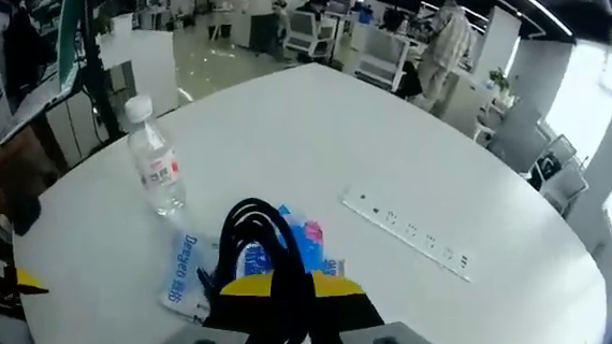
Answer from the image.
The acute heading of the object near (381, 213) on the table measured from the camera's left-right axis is 35°.
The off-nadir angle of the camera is 47°.
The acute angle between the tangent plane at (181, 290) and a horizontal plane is 12°.
